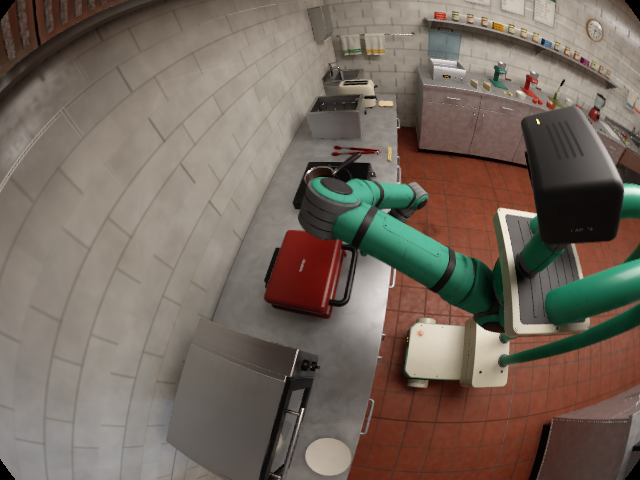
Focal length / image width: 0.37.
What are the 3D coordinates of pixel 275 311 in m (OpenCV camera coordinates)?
(-0.170, 0.273, 0.854)

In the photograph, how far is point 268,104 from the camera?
111.2 centimetres

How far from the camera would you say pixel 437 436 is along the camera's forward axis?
3.406ft

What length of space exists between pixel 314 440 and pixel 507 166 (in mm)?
3164

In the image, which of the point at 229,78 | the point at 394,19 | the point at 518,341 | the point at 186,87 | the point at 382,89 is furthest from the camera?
the point at 382,89

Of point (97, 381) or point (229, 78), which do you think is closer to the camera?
point (97, 381)

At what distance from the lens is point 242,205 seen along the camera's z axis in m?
1.041

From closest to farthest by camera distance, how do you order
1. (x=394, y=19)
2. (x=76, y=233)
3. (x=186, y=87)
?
1. (x=76, y=233)
2. (x=186, y=87)
3. (x=394, y=19)

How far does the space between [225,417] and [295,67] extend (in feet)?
6.178

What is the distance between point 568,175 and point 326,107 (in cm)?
154.9

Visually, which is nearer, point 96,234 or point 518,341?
point 96,234

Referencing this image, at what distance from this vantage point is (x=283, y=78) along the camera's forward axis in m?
1.205

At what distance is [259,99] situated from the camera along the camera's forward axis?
1024 millimetres

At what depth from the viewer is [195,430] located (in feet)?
1.387

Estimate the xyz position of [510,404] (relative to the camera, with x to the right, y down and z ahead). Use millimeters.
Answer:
(1381, 1193, 983)

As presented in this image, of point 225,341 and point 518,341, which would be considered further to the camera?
point 518,341

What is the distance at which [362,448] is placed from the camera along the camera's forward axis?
1112mm

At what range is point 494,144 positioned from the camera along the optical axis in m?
1.919

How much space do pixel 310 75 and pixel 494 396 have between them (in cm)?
284.3

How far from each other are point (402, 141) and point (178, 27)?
2.683m

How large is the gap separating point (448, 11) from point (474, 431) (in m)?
3.701

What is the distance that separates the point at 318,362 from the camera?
2.370 feet

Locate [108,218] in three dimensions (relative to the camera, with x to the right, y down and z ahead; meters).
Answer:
(-0.555, -0.056, 0.434)
